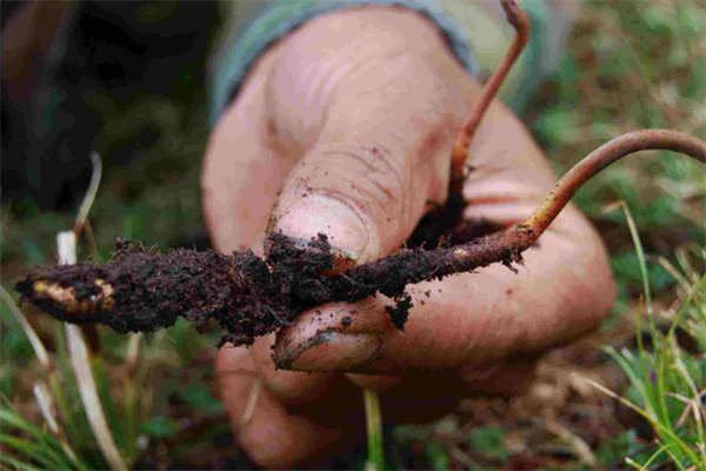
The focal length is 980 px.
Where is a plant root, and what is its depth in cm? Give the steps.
Position in the image: (293, 271)
Opposite edges: (25, 299), (703, 158)
Span in the image = √((703 - 25)² + (299 - 158)²) = 693 px
Real span ≈ 11.5 cm
Depth = focal length · real span / span in the image = 980 · 11.5 / 693 = 16.3 cm
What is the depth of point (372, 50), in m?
0.236
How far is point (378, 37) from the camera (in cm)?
24.3
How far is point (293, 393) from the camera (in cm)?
20.8
